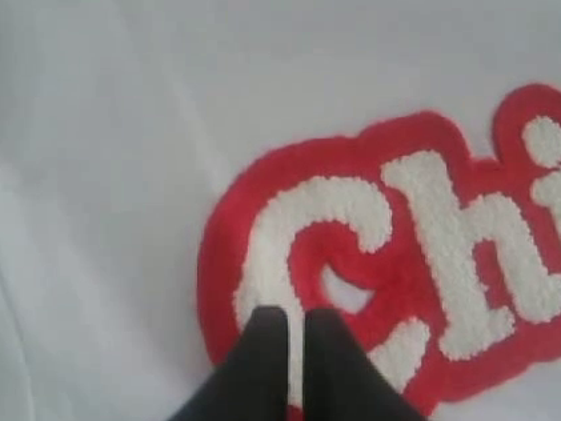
| 3D dist the lettering near column 473, row 247 to point column 368, row 129 (centimeters) | 5 |
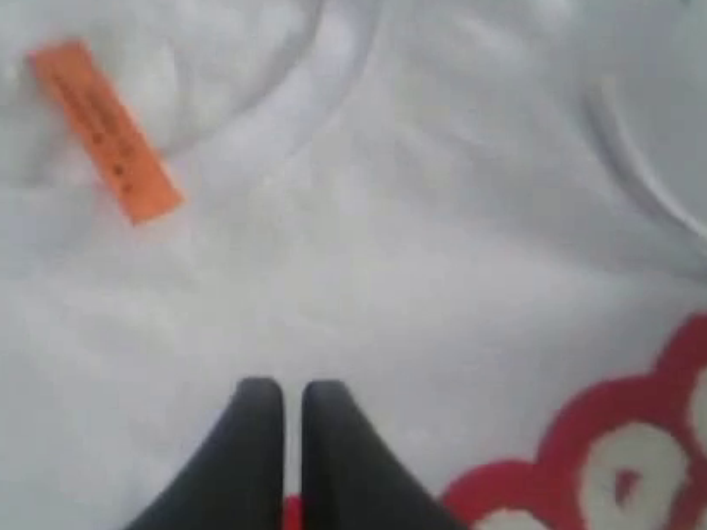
| 3D dist the orange neck label near column 107, row 132 to point column 671, row 151 (centimeters) | 16 |
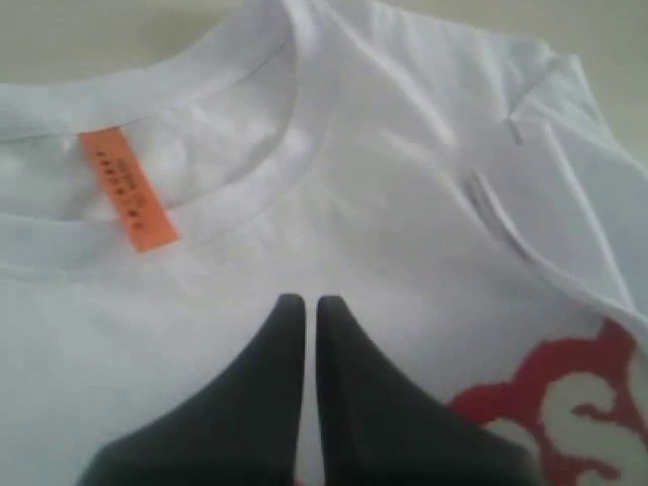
| 3D dist the orange label near column 128, row 190 to point column 62, row 342 (centimeters) | 5 |
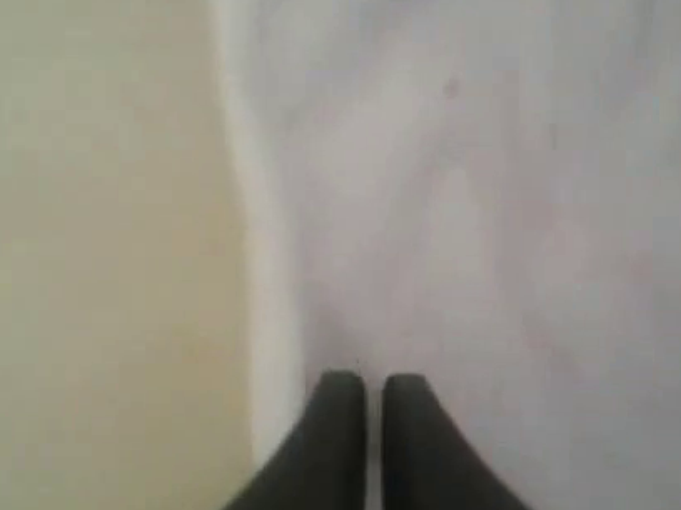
| 3D dist point column 618, row 350 to the flat T-shirt near column 571, row 210 (centimeters) | 3 |
